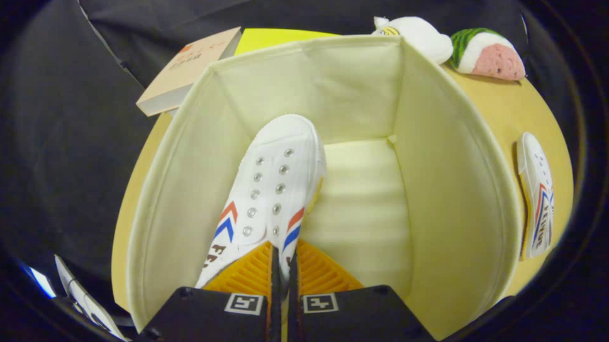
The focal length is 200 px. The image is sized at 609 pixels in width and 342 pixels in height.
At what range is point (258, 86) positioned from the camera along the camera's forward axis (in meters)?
0.191

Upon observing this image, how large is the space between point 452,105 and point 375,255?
18.5 cm

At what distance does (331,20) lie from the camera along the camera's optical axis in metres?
0.446

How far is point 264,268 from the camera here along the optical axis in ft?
0.336

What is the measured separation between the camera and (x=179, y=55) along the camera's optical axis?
316 millimetres

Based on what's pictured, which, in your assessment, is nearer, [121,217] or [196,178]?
[196,178]

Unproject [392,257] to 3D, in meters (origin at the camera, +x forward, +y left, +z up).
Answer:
(0.193, -0.101, -0.113)

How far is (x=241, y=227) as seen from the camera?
0.140 m

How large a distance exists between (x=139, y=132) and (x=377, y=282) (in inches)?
34.11

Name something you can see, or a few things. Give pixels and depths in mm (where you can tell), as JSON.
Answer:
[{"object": "white shoe", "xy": [270, 189]}, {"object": "open storage box", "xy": [443, 177], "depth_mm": 138}]

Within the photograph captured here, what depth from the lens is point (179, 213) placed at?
0.407 ft

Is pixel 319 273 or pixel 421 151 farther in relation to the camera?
pixel 421 151

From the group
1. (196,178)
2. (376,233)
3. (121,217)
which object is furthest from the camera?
(121,217)

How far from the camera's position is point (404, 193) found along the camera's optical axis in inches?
9.08

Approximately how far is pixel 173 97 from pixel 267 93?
0.175m

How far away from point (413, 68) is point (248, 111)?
187mm

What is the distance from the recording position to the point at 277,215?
13.7cm

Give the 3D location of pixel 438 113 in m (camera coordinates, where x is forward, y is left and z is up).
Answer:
(0.129, -0.109, 0.049)
